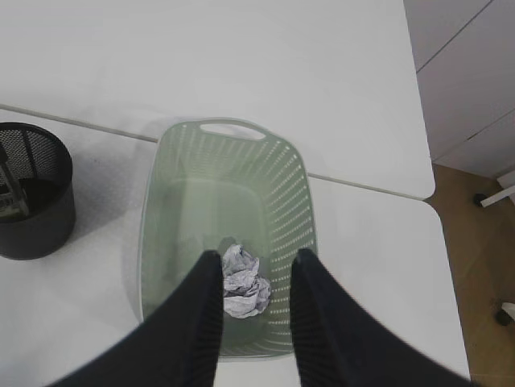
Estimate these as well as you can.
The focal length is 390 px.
pre-approach TCP alignment for the paper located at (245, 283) (centimetres; positive means left and down) ... [+0.6, +16.4]
the basket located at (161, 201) lateral offset relative to the gripper (centimetres; positive means left) ... +9.6
fingertips to the basket along approach axis (centimetres) ... 27.8
the paper forward separation from fingertips along the gripper's axis (centimetres) ... 19.0
